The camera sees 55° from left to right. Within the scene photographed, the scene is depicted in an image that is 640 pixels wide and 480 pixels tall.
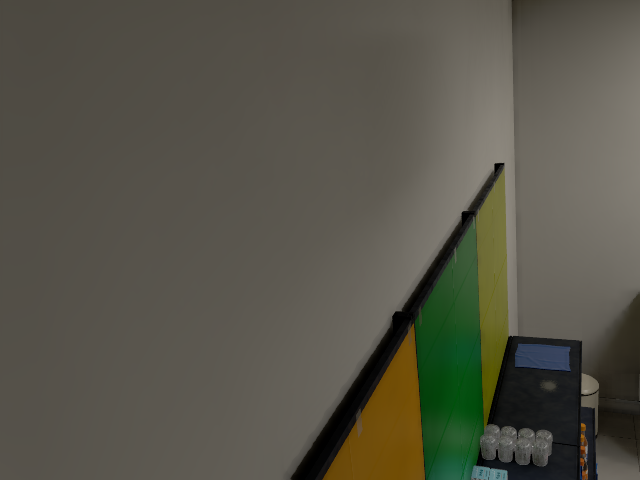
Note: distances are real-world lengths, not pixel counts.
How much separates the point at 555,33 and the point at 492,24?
0.903 m

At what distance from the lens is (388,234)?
1.395 meters

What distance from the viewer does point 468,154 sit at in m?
2.342

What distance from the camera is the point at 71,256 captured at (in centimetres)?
53.2

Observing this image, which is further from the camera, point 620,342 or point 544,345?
point 620,342

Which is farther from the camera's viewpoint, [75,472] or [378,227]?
[378,227]

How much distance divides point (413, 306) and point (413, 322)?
0.059m

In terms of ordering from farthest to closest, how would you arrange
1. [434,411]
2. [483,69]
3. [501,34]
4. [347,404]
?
[501,34]
[483,69]
[434,411]
[347,404]

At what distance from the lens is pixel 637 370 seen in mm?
3993

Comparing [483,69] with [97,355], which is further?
[483,69]

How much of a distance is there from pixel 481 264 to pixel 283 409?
1591 millimetres

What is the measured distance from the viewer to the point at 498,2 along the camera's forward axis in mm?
3084

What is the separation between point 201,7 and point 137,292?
0.337m

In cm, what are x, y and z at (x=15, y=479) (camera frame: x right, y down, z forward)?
(-23.9, 18.8, 48.2)

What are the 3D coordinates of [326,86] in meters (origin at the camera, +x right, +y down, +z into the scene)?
(0.011, -0.263, 1.050)

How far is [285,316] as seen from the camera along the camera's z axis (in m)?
0.916

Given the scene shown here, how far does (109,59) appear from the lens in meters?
0.571

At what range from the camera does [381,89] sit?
1334 mm

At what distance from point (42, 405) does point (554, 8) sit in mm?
3728

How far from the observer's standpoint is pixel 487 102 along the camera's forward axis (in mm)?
2779

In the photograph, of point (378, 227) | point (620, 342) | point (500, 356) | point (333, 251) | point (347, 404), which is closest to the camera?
point (333, 251)

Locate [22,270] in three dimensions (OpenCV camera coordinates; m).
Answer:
(-0.235, 0.024, 0.485)

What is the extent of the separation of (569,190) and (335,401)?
10.380 feet
